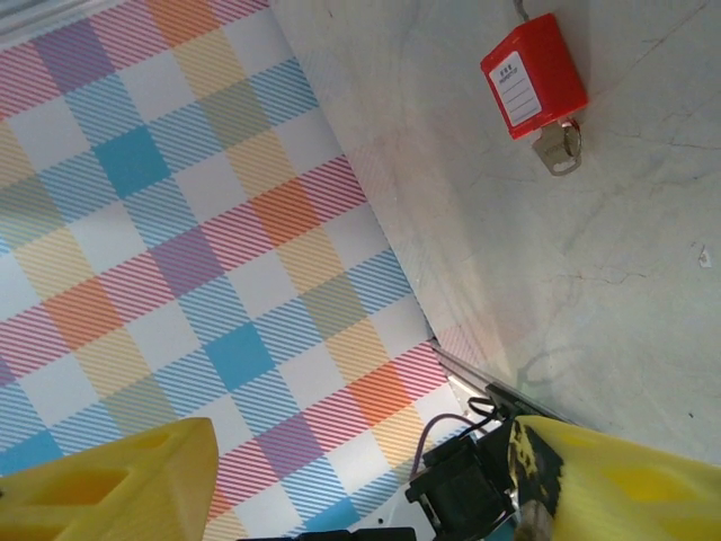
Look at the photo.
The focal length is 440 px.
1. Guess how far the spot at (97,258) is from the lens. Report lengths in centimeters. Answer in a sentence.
Measured from the camera, the spot at (97,258) is 67.9 cm away.
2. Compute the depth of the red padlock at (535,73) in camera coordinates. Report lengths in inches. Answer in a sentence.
The red padlock at (535,73) has a depth from the camera of 7.9 in.
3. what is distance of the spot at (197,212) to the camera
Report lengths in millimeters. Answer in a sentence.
The range from the camera to the spot at (197,212) is 701 mm.
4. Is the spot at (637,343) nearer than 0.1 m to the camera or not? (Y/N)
N.
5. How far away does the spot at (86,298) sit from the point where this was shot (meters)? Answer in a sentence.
The spot at (86,298) lies at roughly 0.679 m from the camera.
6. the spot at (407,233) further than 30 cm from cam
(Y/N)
Y.
